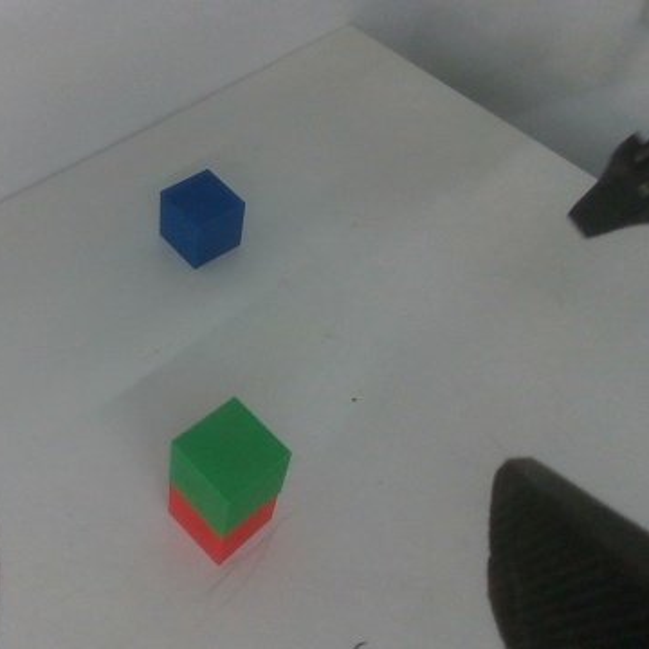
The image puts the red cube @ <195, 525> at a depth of five hundred thirty-two millimetres.
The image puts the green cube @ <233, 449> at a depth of four hundred eighty-three millimetres.
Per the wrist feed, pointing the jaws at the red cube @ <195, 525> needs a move down.
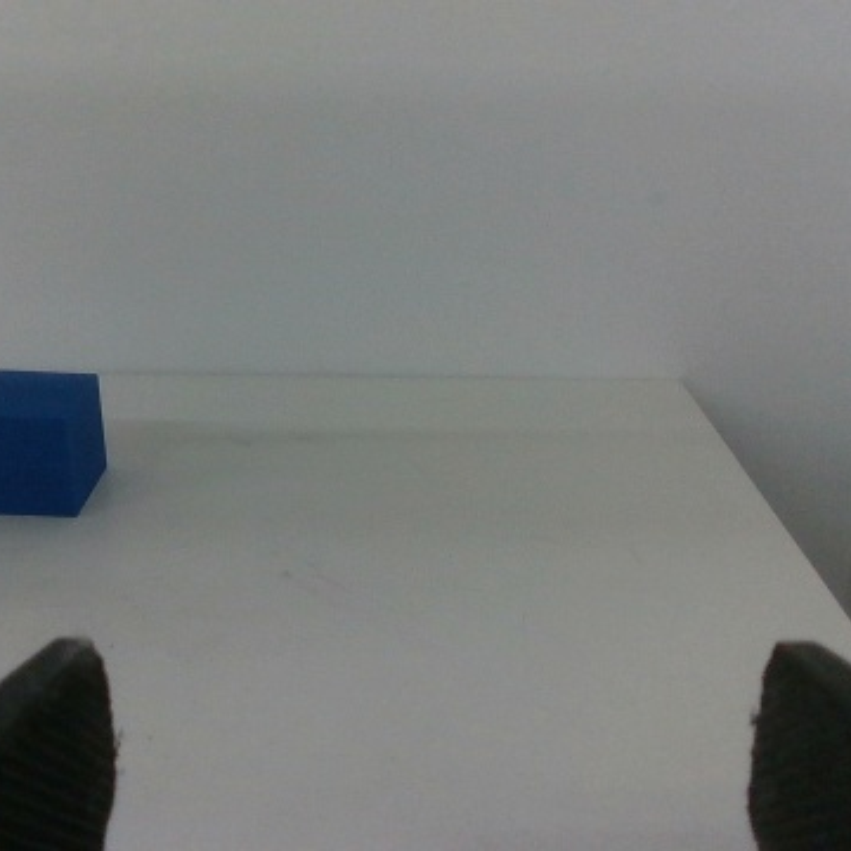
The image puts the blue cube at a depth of four hundred eighty-one millimetres.
